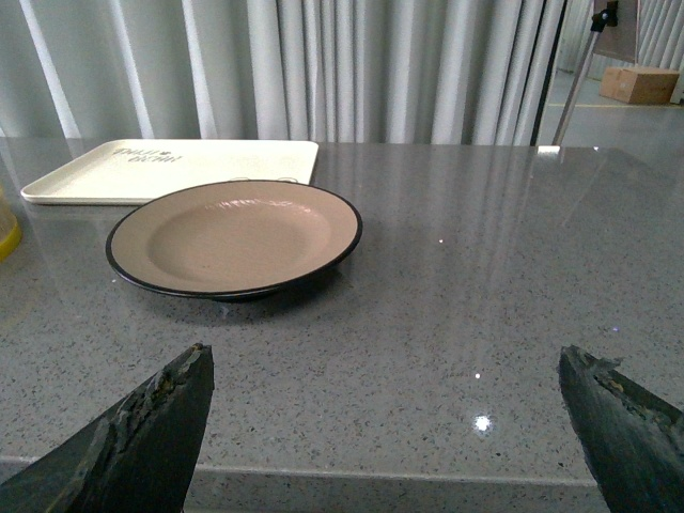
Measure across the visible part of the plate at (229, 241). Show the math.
Actual size: about 21.3 cm
Edge pixels: (107, 240), (358, 240)
Size in the image = 358 - 107 = 251 px
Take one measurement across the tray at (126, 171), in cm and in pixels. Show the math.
Actual size: about 37.8 cm
Edge pixels: (51, 172), (311, 172)
Size in the image = 311 - 51 = 260 px
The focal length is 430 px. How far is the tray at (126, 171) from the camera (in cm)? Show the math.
Depth = focal length * actual size / size in the image = 430 * 37.8 / 260 = 62.5 cm
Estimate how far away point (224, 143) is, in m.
0.774
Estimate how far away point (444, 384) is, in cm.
28.8
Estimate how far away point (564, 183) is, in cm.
62.6
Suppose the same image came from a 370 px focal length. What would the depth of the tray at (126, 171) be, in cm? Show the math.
Depth = focal length * actual size / size in the image = 370 * 37.8 / 260 = 53.8 cm
